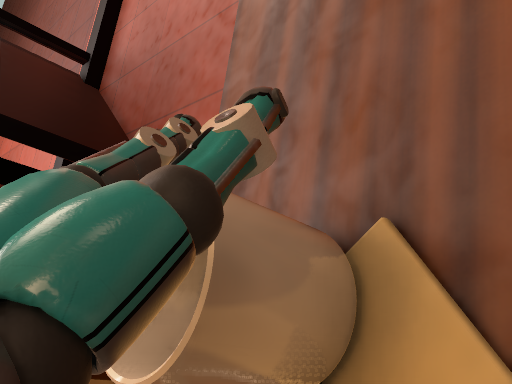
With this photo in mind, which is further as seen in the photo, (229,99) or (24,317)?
(229,99)

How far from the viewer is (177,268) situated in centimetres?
6.7

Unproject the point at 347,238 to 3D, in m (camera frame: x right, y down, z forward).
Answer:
(0.053, 0.027, 0.284)

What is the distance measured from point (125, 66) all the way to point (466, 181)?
1.942m

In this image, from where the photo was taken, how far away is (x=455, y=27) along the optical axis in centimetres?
27.3

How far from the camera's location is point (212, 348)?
0.644 feet

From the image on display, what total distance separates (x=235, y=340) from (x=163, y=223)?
14.8 centimetres

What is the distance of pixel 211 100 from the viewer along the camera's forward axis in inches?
54.68

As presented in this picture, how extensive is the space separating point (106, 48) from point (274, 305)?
2226 millimetres

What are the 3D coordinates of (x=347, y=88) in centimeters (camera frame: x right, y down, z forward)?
(6.1, -6.9, 32.2)

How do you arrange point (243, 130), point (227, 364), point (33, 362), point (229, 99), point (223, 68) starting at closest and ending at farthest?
1. point (33, 362)
2. point (243, 130)
3. point (227, 364)
4. point (229, 99)
5. point (223, 68)

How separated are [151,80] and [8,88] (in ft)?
1.553

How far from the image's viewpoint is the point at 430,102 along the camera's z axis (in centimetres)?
27.0

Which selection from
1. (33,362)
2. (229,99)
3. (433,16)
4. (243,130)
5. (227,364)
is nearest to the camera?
(33,362)

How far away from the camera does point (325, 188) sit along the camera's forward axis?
1.014 feet

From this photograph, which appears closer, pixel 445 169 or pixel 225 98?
pixel 445 169

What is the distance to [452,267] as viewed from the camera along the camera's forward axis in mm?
232

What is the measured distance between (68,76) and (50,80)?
9.09 inches

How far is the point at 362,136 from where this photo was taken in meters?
0.299

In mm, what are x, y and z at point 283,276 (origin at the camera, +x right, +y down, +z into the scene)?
(12, 38, 218)

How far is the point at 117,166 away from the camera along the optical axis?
0.314ft

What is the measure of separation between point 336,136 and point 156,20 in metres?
1.761

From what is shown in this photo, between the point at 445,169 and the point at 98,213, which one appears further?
the point at 445,169
